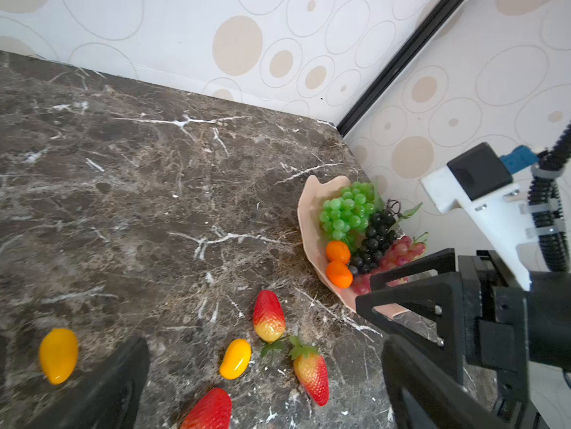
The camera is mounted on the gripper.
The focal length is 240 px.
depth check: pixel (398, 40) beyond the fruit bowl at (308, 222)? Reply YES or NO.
YES
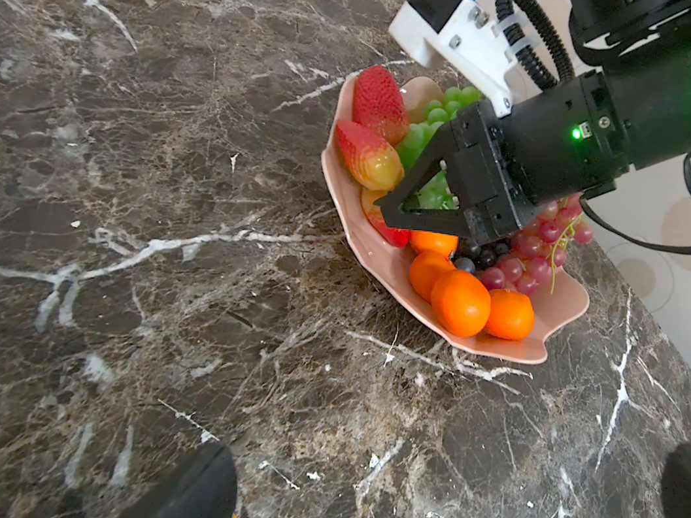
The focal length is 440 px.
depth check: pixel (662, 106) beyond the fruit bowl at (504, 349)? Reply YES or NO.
NO
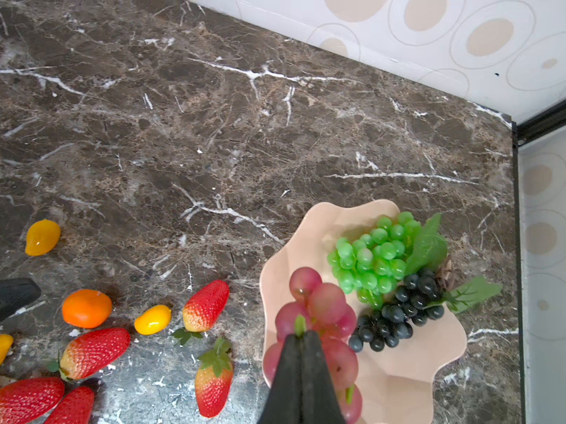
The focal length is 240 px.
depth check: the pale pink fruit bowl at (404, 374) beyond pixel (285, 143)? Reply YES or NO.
NO
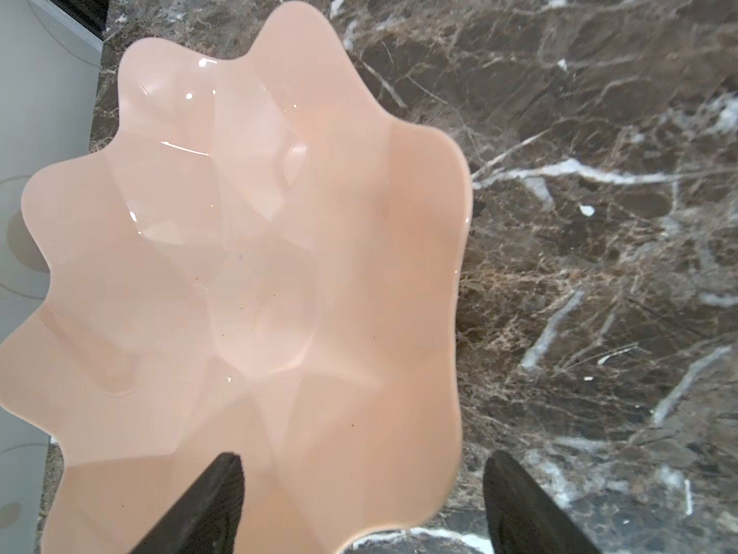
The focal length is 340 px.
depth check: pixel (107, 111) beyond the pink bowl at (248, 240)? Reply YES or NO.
YES
